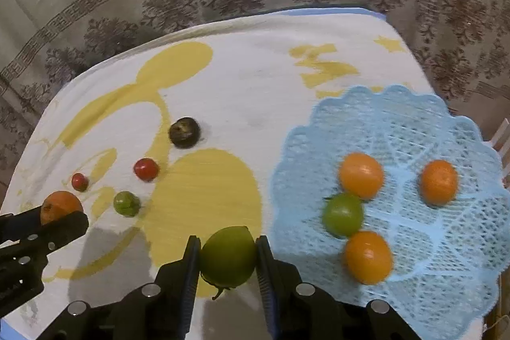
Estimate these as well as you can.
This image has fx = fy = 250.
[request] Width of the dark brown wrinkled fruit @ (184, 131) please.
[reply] 1.4 in.
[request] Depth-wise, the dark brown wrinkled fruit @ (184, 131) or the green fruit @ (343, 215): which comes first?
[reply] The green fruit.
